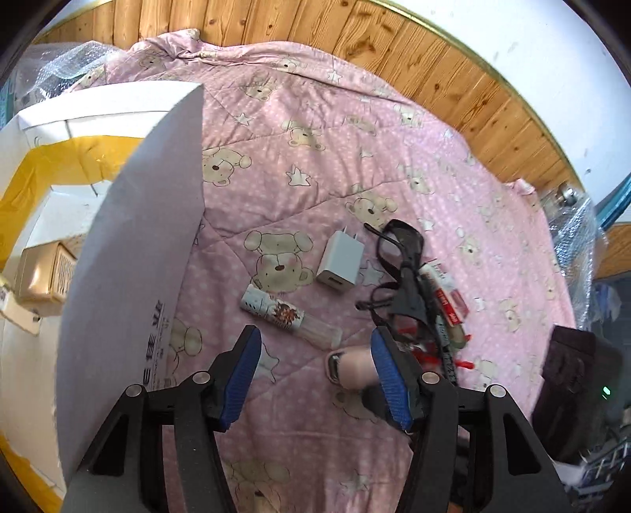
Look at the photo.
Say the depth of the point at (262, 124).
Somewhere near 27.4 cm.
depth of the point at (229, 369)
It's about 7.9 cm away.
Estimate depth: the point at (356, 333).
19.5 cm.
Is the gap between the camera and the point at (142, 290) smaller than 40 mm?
No.
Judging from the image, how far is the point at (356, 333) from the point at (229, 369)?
Estimated: 13.4 cm.
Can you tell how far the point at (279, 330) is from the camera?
17.6 cm.
